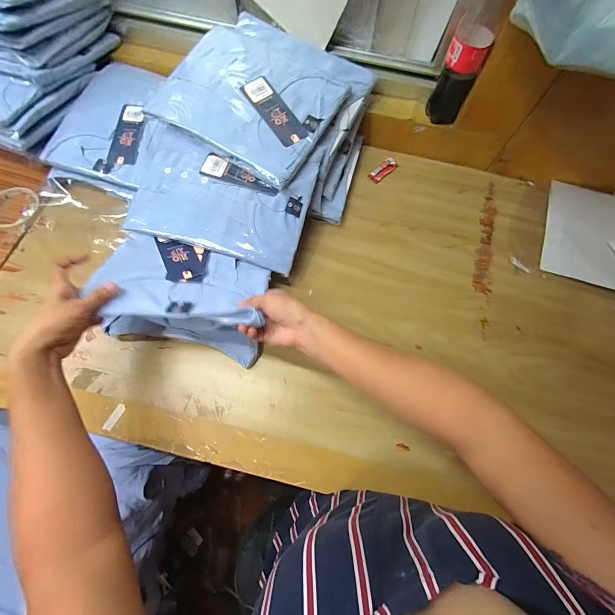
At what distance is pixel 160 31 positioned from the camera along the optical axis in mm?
566

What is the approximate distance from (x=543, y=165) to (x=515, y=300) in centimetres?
28.4

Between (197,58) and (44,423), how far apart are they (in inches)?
21.43

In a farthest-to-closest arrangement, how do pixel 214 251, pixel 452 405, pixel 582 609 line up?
pixel 214 251 → pixel 452 405 → pixel 582 609

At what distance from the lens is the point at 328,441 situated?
40.6 centimetres

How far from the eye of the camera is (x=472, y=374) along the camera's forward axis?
451 mm

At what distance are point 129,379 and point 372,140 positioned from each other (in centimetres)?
59.9

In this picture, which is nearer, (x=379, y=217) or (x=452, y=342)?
(x=452, y=342)

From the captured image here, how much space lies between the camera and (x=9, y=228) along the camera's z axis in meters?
0.517

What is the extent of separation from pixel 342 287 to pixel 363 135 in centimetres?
32.3

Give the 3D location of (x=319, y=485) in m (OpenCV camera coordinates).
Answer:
(0.015, 0.227, 0.384)

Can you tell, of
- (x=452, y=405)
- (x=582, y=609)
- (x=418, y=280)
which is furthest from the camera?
(x=418, y=280)

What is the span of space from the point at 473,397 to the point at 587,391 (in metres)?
0.328

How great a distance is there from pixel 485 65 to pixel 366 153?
0.696 feet

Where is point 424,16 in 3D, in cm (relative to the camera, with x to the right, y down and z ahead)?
(18.5, -45.9, 47.7)

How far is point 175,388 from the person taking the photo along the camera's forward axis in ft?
1.379

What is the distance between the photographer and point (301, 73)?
47.9cm

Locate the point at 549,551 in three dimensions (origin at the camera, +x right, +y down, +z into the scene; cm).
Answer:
(15.4, 15.5, 19.2)

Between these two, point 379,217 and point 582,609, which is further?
point 379,217

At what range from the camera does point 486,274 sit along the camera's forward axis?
1.673 feet

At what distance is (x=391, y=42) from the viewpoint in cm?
52.2

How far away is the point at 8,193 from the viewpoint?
0.524 m

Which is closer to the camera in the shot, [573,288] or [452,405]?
[452,405]
